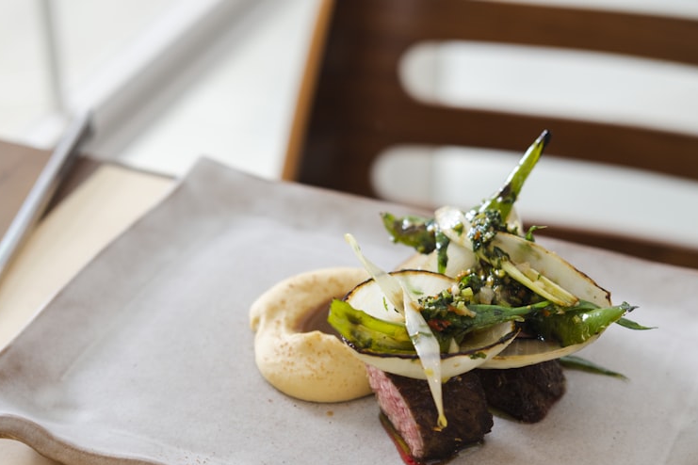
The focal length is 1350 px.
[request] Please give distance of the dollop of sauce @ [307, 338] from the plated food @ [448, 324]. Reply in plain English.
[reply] The vector from the dollop of sauce @ [307, 338] to the plated food @ [448, 324] has a length of 6.6 centimeters.
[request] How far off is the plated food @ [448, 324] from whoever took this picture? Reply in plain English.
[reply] In this image, the depth of the plated food @ [448, 324] is roughly 45.9 centimeters.
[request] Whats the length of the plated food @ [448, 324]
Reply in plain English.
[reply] Lengthwise, the plated food @ [448, 324] comes in at around 13.3 centimeters.
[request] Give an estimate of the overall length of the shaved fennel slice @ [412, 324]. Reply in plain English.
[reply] Judging from the image, the shaved fennel slice @ [412, 324] is about 7.2 centimeters long.
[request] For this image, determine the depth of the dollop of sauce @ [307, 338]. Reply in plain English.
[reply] The scene depth at the dollop of sauce @ [307, 338] is 50.2 centimeters.
